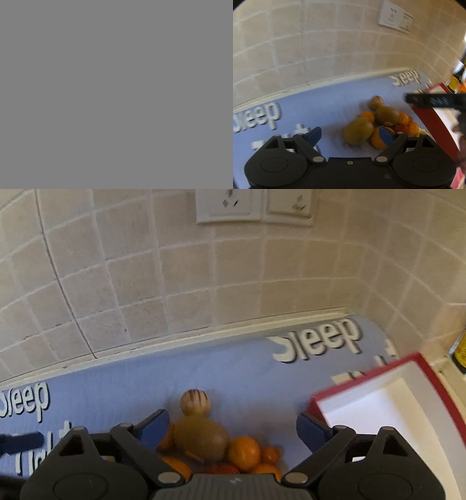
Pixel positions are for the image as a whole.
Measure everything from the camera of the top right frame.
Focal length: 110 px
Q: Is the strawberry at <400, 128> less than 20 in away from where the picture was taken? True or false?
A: True.
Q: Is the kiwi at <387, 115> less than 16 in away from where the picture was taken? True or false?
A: True.
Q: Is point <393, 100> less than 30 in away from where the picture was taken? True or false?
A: True.
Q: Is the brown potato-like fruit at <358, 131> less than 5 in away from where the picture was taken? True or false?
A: False.
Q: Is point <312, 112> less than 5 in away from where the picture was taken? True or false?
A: False.
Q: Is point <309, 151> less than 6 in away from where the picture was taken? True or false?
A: True.
